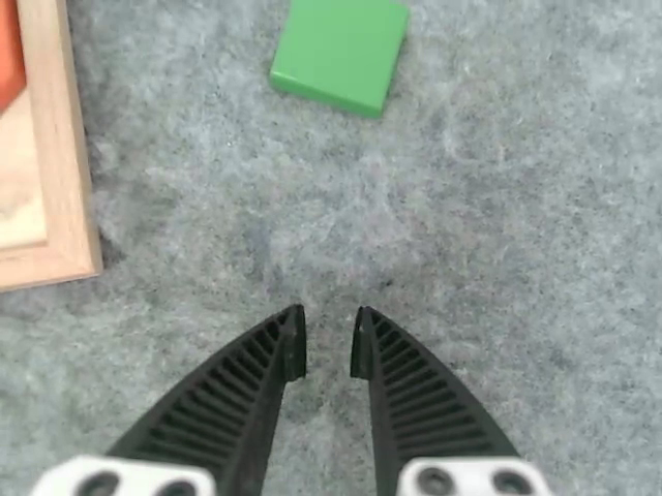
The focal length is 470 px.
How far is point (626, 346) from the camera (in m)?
0.161
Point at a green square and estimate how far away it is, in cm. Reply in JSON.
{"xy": [341, 47], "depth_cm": 14.3}
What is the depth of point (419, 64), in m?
0.157
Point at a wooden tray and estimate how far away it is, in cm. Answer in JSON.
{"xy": [61, 155], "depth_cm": 13.2}
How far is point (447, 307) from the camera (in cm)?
15.2
